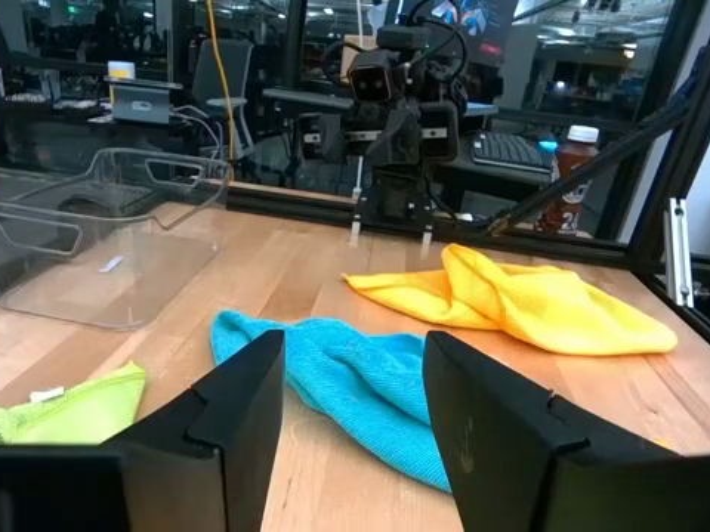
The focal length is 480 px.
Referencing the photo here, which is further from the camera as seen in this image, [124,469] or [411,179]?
[411,179]

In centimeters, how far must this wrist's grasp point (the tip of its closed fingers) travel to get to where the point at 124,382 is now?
24.6

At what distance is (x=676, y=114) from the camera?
656mm

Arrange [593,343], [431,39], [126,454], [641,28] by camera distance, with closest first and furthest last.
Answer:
[126,454] < [593,343] < [431,39] < [641,28]

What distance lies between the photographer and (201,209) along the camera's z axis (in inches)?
19.35

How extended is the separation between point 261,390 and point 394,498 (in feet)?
0.777

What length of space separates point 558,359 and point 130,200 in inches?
21.59

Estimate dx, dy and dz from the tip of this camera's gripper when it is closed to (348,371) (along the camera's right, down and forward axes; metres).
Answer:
(-0.006, 0.058, 0.245)

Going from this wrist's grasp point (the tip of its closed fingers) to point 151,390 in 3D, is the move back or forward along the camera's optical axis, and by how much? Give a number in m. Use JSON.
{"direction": "forward", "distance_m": 0.222}

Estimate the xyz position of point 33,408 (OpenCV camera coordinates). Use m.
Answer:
(-0.189, 0.084, 0.263)

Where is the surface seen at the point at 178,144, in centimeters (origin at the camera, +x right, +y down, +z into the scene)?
(-79.2, -54.6, 208.3)

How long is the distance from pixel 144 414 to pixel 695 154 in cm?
73.5

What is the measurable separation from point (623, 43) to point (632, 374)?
3309 mm

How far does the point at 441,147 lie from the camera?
1.786 ft

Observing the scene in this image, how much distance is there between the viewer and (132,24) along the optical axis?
3.031m

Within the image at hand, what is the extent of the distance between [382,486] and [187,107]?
216.8 cm

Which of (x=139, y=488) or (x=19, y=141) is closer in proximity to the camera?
(x=139, y=488)

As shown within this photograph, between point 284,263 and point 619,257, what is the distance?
51.4cm

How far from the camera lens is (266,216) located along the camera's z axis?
2.402ft

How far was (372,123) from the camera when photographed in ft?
1.828

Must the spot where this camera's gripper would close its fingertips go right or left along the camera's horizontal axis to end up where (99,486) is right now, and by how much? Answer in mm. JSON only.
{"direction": "left", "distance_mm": 20}

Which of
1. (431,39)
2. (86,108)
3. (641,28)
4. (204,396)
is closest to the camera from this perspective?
(204,396)

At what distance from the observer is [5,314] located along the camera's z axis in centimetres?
38.9

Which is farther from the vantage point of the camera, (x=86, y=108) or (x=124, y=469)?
(x=86, y=108)

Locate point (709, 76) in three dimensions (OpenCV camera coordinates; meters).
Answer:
(0.436, -0.235, 0.628)

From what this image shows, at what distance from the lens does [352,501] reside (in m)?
0.273

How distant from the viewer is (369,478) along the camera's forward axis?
290mm
